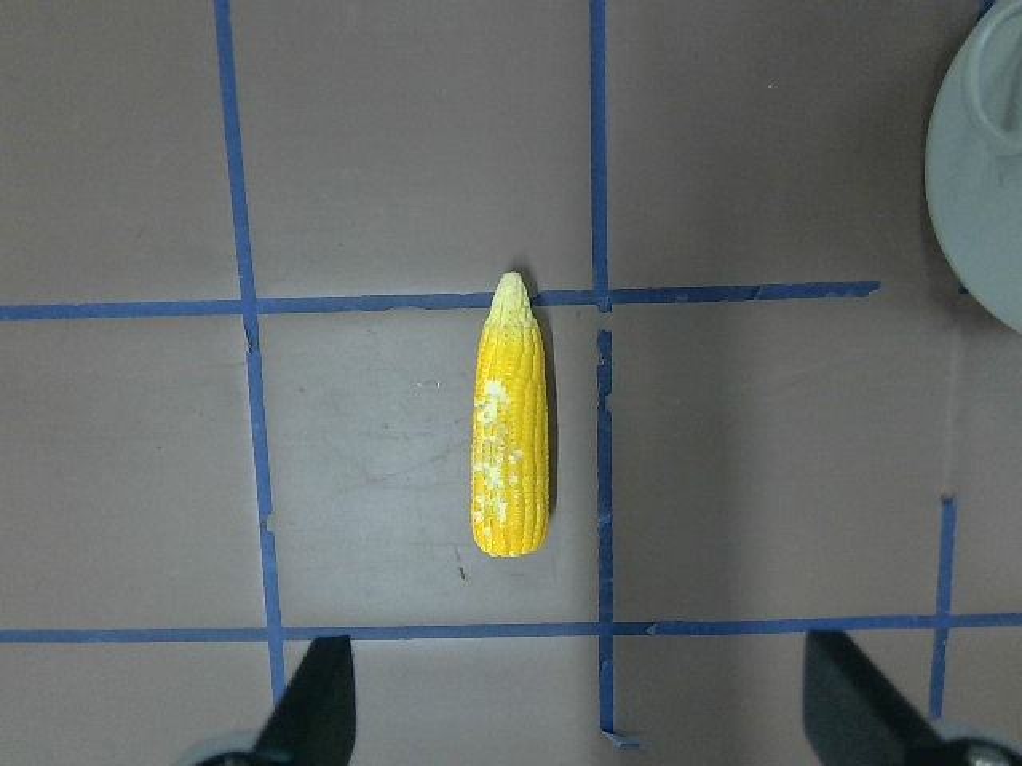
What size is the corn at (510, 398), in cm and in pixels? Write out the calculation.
Real size ≈ 18.1 cm
Opposite edges: (510, 273), (510, 556)
Size in pixels = 556 − 273 = 283 px
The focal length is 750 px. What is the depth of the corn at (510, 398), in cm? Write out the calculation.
Distance from the camera = focal length × real size / size in pixels = 750 × 18.1 / 283 = 48.0 cm
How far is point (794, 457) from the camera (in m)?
0.518
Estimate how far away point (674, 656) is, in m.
0.550
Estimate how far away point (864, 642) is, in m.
0.545
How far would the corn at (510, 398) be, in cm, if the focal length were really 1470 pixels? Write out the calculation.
Distance from the camera = focal length × real size / size in pixels = 1470 × 18.1 / 283 = 94.0 cm
